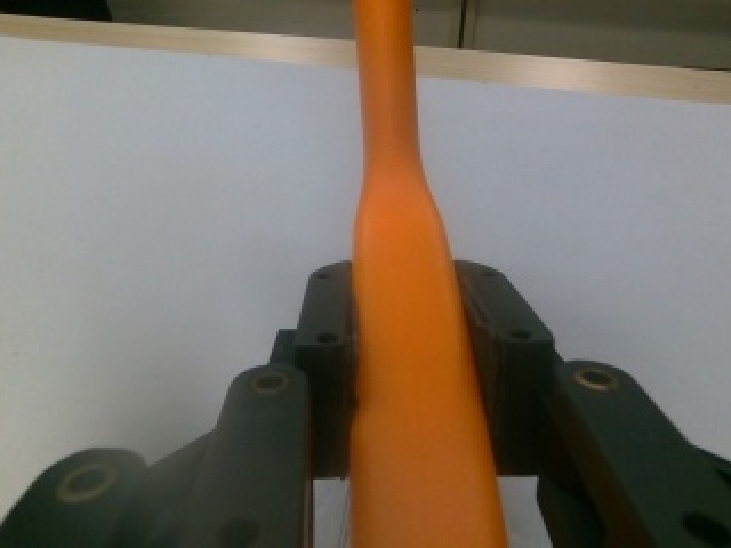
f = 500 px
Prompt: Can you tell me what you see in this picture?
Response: My dark gripper fingers are on either side of a long, smooth orange object that looks like a handle, above a pale flat surface with a wood-coloured edge.

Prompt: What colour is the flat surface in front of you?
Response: It is white or very pale grey.

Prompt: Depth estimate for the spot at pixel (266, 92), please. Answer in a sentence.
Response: Relative to the camera, the spot at pixel (266, 92) sits at a depth of 12.5 inches.

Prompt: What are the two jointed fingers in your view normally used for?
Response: Gripping and holding objects.

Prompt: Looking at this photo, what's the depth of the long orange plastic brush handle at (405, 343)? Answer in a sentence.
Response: The long orange plastic brush handle at (405, 343) appears at a camera distance of 3.4 inches.

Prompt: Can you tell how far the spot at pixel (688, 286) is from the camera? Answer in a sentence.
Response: The range from the camera to the spot at pixel (688, 286) is 7.6 inches.

